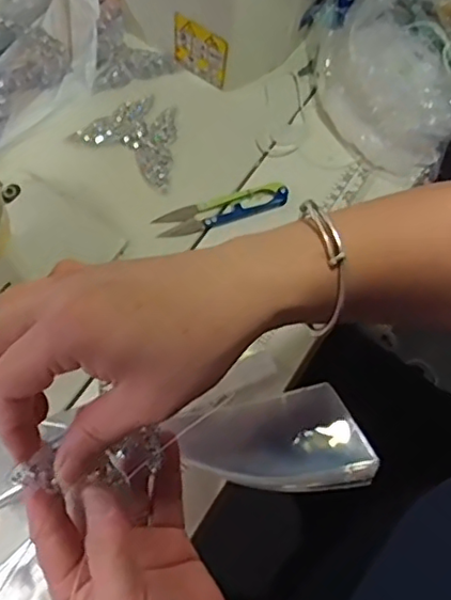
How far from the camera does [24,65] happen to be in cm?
51.5

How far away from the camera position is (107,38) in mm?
526

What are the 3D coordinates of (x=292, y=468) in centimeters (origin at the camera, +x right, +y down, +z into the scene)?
(4.4, 10.9, 43.6)

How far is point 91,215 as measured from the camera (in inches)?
19.16

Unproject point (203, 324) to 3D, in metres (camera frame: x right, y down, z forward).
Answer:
(-0.009, 0.009, 0.259)

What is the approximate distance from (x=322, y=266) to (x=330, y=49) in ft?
0.985

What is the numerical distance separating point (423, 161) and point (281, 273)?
0.275 metres

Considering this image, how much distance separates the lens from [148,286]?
0.260m

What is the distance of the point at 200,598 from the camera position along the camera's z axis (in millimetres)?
337

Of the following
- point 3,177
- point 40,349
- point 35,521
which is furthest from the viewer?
point 3,177

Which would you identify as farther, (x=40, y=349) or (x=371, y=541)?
(x=371, y=541)

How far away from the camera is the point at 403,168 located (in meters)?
0.499

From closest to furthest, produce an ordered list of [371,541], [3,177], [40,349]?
[40,349] → [3,177] → [371,541]

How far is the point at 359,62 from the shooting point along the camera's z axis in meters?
0.447

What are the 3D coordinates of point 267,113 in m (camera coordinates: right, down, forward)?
(0.035, -0.154, 0.525)

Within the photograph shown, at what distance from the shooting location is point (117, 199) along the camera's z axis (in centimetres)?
49.2

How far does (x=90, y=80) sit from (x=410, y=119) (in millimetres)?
254

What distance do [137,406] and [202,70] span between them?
1.134 feet

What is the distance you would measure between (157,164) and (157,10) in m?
0.122

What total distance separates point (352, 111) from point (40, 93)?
24.9 cm

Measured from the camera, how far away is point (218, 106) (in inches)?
20.76

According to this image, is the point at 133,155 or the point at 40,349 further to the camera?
the point at 133,155

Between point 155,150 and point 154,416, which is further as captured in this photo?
point 155,150
